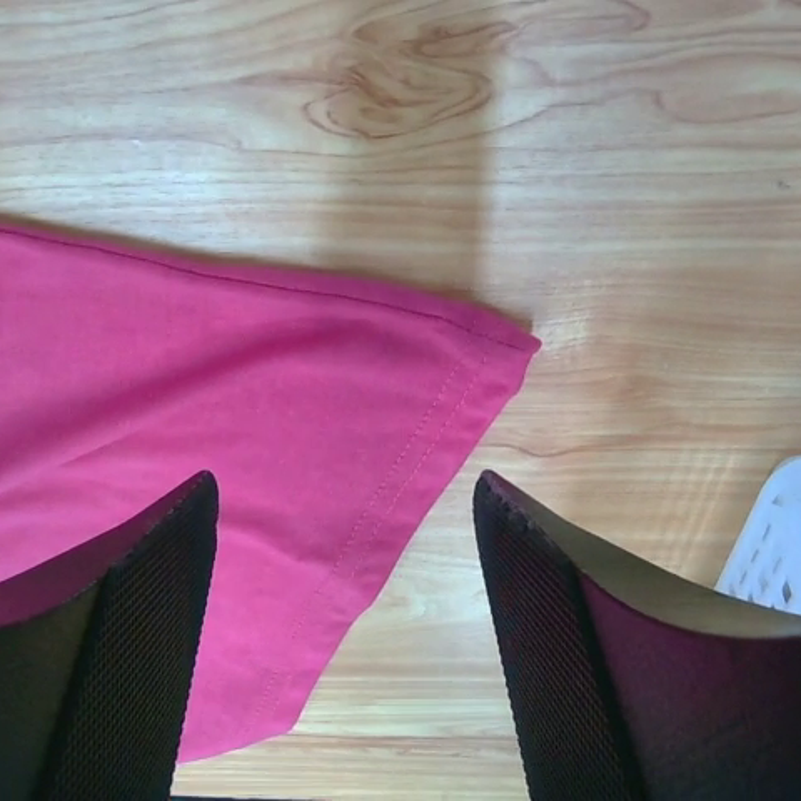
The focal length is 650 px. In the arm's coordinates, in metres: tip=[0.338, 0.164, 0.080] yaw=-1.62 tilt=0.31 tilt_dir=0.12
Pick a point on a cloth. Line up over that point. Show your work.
Cloth: at (27, 382)
Going straight down, the gripper lands at: (359, 358)
Offset right in the image ~ -0.109 m
Offset up in the image ~ -0.011 m
Image right, in the arm's axes = (cos(yaw), sin(yaw)) = (cos(-1.62), sin(-1.62)) = (-0.049, -0.999)
Image up, in the arm's axes = (-sin(yaw), cos(yaw)) = (0.999, -0.049)
Move = offset right * image right + offset up * image up = -0.109 * (-0.049, -0.999) + (-0.011) * (0.999, -0.049) = (-0.006, 0.109) m
Goal = tip + move = (0.338, 0.164) + (-0.006, 0.109) = (0.332, 0.273) m
Length of the move = sqrt((-0.006)**2 + 0.109**2) = 0.109 m
Already lined up (within 0.02 m)? 0.109 >= 0.02, so no
